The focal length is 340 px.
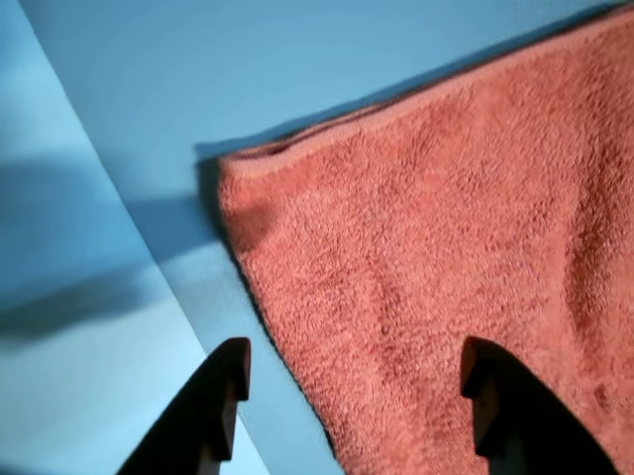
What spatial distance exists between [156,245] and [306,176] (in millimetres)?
65

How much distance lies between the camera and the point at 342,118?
0.422 feet

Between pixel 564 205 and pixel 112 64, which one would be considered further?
pixel 564 205

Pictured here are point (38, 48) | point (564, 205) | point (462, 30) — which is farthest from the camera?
point (564, 205)

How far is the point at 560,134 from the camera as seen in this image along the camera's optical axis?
0.157 metres

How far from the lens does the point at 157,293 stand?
138 mm

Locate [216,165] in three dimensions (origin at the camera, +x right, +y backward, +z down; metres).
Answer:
(-0.028, -0.133, -0.037)

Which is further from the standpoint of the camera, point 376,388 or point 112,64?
point 376,388

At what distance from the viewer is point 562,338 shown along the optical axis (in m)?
0.168

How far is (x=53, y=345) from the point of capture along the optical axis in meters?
0.134

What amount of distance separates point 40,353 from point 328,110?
0.148 meters

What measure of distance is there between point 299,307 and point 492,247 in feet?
0.310

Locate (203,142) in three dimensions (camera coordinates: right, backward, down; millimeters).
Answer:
(-33, -131, -45)

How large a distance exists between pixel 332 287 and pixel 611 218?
141 millimetres

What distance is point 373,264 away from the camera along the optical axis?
14.7 cm

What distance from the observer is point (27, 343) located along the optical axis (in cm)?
13.2

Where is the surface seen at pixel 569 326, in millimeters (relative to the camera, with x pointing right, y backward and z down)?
(138, -170, 33)

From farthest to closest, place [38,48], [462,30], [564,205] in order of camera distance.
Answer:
1. [564,205]
2. [462,30]
3. [38,48]

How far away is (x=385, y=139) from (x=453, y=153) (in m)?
0.035

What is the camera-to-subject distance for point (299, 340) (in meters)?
0.144

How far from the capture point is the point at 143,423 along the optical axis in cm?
14.6

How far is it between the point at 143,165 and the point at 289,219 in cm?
5.8
